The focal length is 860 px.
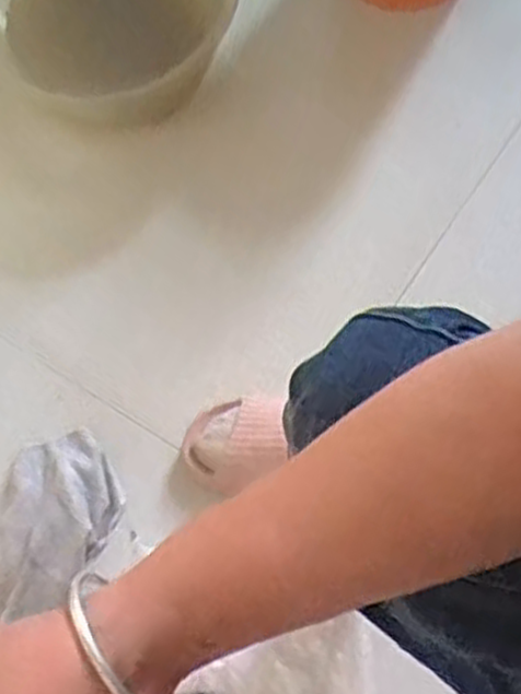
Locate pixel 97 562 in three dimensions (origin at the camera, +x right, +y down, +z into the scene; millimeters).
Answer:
(-148, 203, 828)

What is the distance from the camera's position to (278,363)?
91.6 cm

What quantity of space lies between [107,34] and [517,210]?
1.719 ft

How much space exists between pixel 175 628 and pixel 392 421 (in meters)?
0.11

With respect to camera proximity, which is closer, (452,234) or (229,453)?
(229,453)

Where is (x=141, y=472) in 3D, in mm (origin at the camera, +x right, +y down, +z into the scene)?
(-111, 123, 851)

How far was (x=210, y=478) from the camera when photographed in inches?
32.75

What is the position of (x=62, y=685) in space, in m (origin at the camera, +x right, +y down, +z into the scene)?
(-0.069, 0.121, 0.313)

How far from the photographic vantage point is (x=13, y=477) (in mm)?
877

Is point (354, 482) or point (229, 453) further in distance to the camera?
point (229, 453)

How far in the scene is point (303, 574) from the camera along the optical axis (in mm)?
318

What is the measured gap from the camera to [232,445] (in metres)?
0.82

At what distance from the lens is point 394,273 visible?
967mm

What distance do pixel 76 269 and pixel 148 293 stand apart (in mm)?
83

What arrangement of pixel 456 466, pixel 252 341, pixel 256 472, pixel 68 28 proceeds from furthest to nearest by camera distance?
pixel 68 28 > pixel 252 341 > pixel 256 472 > pixel 456 466

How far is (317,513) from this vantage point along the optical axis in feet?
1.02

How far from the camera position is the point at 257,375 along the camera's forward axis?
0.92m

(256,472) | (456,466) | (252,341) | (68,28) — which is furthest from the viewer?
(68,28)

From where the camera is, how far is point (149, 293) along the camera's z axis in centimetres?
95.9

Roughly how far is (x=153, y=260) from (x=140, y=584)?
68.0 cm

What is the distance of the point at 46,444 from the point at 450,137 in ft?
1.80

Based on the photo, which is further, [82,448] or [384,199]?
[384,199]

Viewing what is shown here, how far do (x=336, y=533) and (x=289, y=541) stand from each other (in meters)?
0.02
